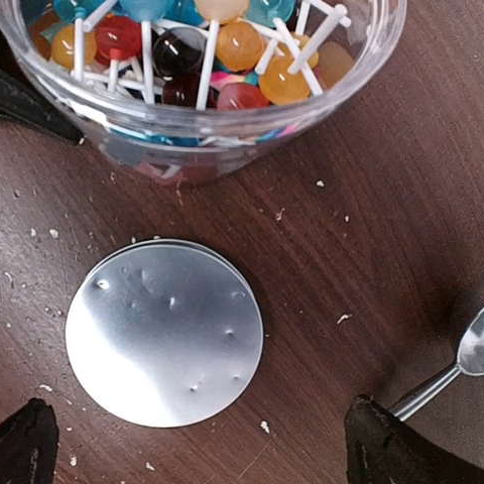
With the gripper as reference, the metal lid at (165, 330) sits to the left.
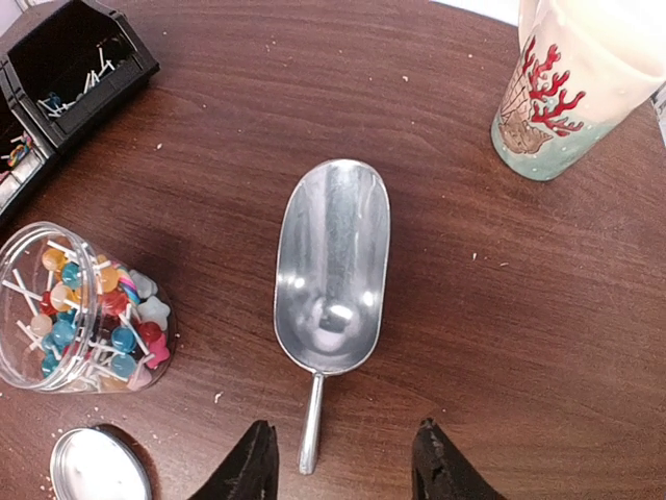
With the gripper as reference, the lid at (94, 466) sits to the left.
